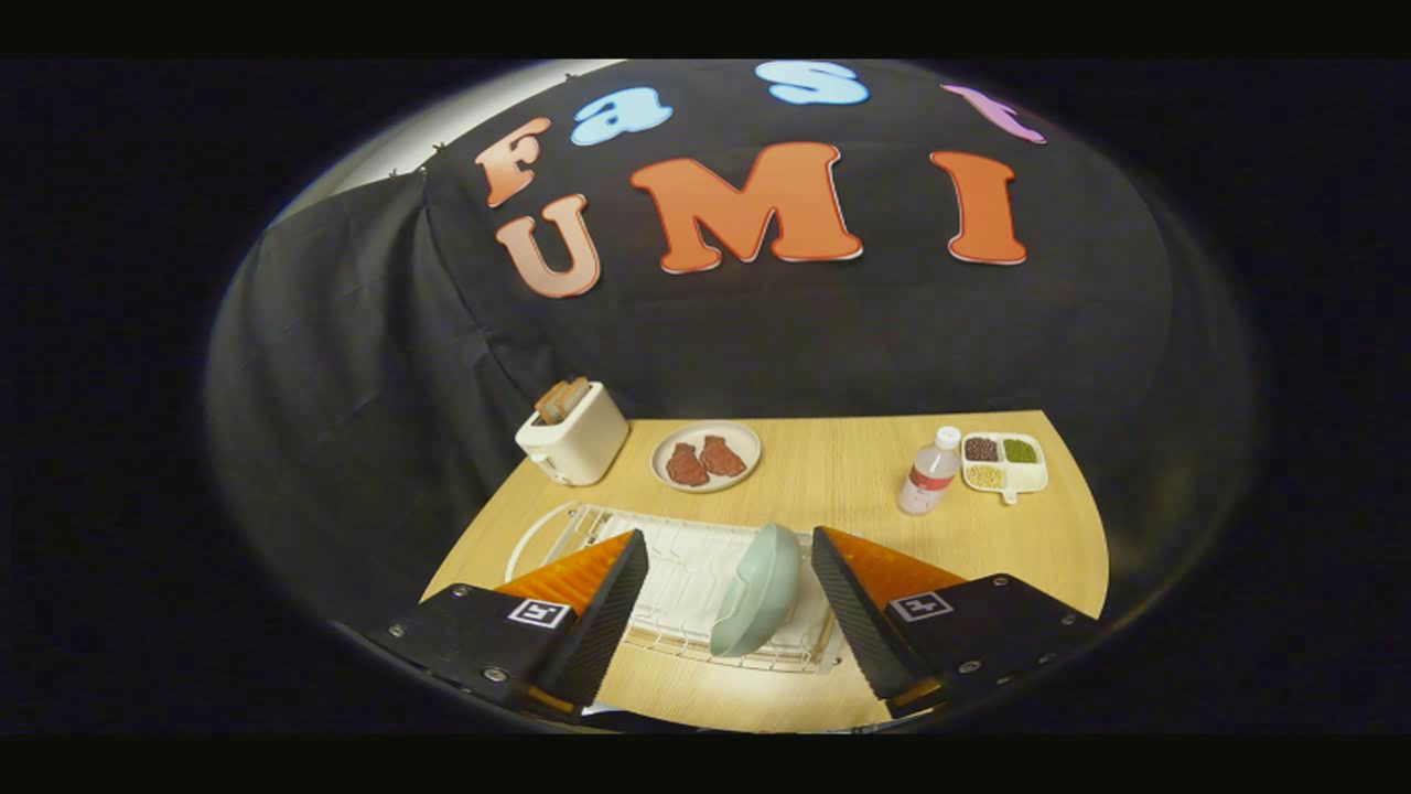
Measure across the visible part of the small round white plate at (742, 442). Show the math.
Actual size ~ 20.1 cm
Edges: (652, 457), (760, 457)
Apparent size = 760 - 652 = 108 px
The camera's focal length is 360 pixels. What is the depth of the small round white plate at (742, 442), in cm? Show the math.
Distance from the camera = focal length * actual size / apparent size = 360 * 20.1 / 108 = 67.0 cm
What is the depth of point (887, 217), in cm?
43.3
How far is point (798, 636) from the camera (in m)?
0.347
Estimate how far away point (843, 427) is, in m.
0.642
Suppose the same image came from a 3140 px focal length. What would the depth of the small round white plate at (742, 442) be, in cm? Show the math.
Distance from the camera = focal length * actual size / apparent size = 3140 * 20.1 / 108 = 584.4 cm
